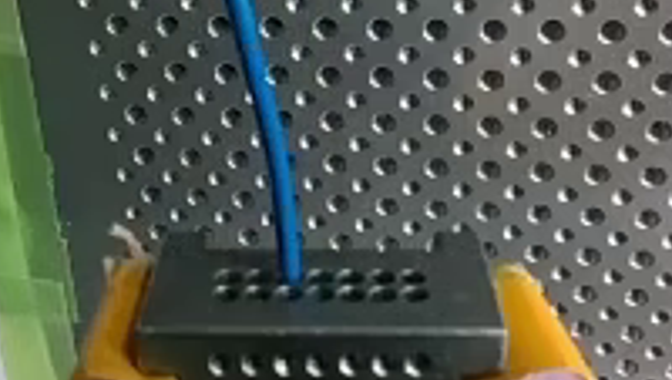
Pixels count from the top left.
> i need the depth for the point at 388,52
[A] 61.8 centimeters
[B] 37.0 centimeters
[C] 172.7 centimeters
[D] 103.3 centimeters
B
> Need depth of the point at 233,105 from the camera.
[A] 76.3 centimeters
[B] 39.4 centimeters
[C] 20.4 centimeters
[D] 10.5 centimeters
B
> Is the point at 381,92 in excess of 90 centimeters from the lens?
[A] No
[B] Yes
A
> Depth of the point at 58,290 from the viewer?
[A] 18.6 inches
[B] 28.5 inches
A
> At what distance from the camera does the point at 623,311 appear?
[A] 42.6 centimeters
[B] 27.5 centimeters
A
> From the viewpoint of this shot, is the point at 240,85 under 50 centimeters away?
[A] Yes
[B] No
A
